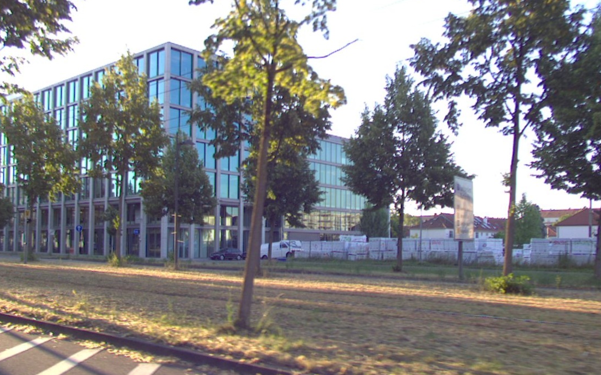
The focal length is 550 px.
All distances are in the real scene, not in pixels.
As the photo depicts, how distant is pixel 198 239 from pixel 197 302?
60.3m

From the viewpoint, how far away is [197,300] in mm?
12394

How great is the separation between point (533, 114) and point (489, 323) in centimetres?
914

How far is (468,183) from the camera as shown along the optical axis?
1092 inches

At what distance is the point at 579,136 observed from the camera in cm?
2666

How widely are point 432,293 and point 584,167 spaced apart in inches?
589

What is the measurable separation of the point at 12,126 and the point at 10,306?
92.3ft

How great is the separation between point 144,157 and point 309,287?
1466cm

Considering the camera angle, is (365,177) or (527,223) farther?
(527,223)

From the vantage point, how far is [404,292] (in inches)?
634

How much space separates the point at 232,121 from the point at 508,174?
36.9 feet

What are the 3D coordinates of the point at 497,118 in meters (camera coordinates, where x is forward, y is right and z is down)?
(16.88, 5.82, -1.97)

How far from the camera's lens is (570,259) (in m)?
36.6

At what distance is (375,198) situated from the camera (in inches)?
1285

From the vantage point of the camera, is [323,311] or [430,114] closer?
[323,311]

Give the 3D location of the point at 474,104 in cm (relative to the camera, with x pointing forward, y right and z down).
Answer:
(1839, 560, -258)

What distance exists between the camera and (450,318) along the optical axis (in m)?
9.62

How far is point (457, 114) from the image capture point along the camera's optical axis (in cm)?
1803

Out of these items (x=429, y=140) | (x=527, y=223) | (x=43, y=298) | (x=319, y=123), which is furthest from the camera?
(x=527, y=223)

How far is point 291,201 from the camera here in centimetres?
3729

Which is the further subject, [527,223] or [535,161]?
[527,223]

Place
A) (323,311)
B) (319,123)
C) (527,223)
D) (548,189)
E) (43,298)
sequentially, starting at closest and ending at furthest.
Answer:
(323,311) < (43,298) < (319,123) < (548,189) < (527,223)

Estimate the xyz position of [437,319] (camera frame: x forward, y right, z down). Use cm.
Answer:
(953, 237, 222)
